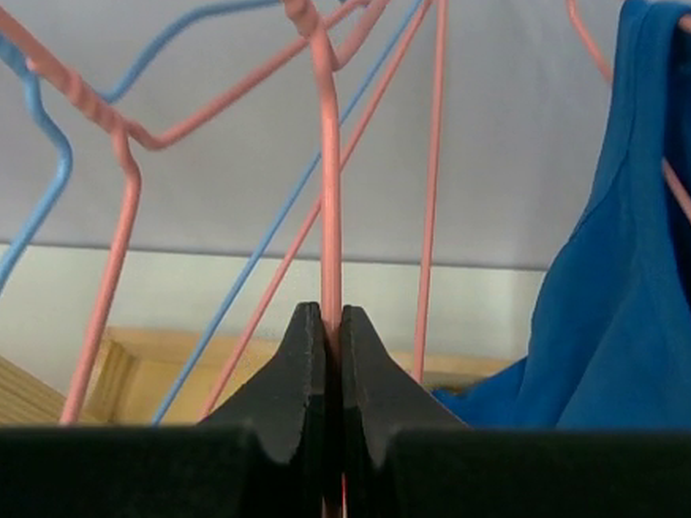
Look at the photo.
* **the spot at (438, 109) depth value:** 47 centimeters
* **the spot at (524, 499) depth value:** 3 centimeters
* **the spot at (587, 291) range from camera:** 34 centimeters
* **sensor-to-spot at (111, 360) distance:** 63 centimeters
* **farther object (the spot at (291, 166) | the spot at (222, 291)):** the spot at (222, 291)
